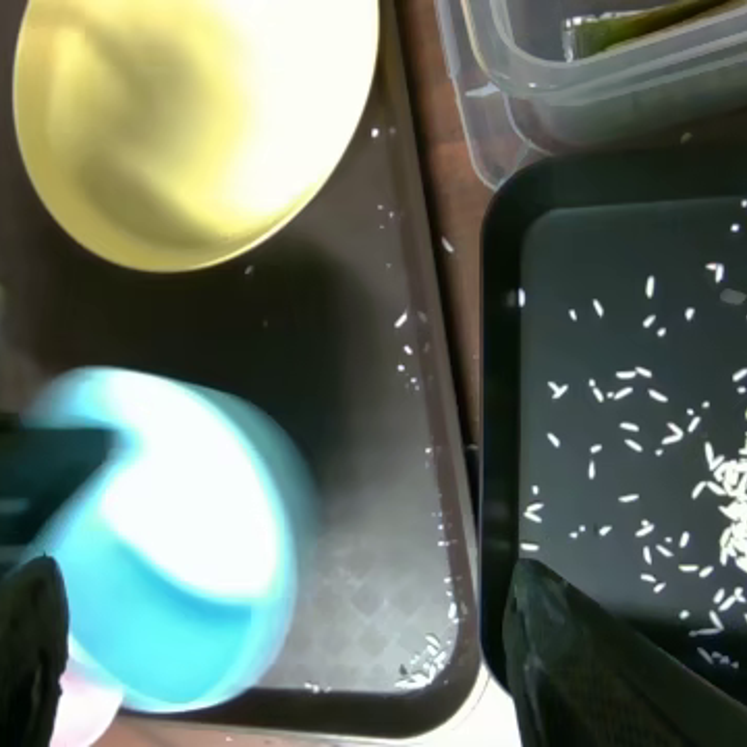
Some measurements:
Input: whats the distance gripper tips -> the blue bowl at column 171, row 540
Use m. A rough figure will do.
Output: My estimate: 0.19 meters.
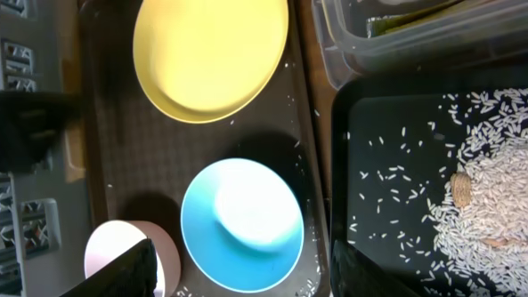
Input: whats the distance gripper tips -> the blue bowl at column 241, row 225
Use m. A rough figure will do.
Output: My estimate: 0.21 meters.
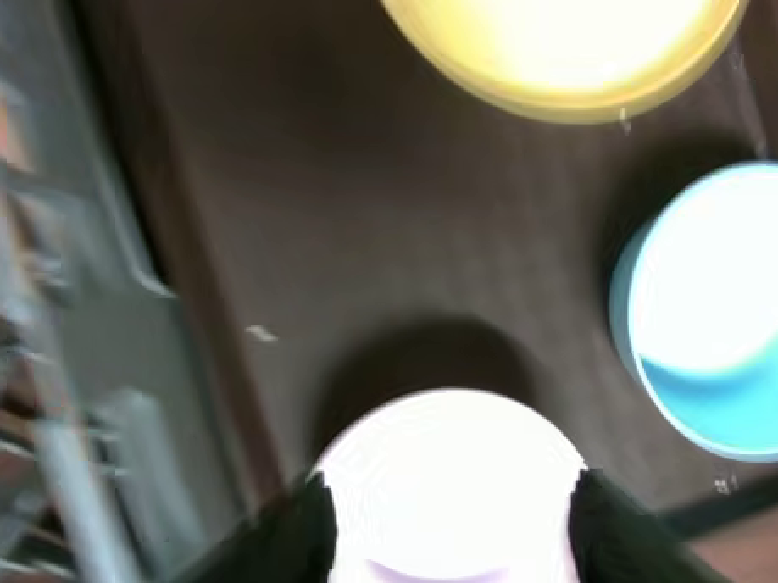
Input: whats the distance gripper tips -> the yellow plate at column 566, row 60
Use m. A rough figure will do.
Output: My estimate: 0.22 meters.
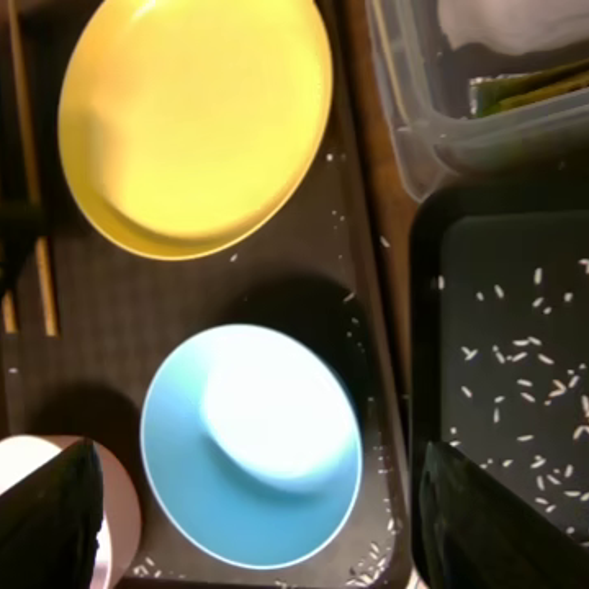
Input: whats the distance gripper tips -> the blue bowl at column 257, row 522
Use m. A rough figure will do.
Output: My estimate: 0.21 meters.
